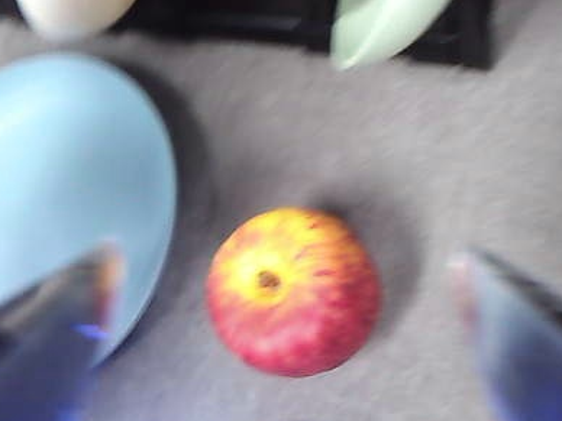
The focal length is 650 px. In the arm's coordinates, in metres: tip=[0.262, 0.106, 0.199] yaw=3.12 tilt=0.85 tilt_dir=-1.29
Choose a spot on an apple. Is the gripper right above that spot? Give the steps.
Apple: at (294, 290)
Where the gripper would land: (417, 354)
Gap right in the image: about -0.037 m
Gap up in the image: about 0.018 m
Image right, in the arm's axes = (cos(yaw), sin(yaw)) = (cos(3.12), sin(3.12)) = (-1.000, 0.022)
Image up, in the arm's axes = (-sin(yaw), cos(yaw)) = (-0.022, -1.000)
Move = gap right * image right + gap up * image up = -0.037 * (-1.000, 0.022) + 0.018 * (-0.022, -1.000) = (0.037, -0.019) m
New position = tip + move = (0.262, 0.106) + (0.037, -0.019) = (0.299, 0.087) m
Length of the move = sqrt(0.037^2 + (-0.019)^2) = 0.042 m
Lined up (within 0.02 m)? 0.042 >= 0.02, so no
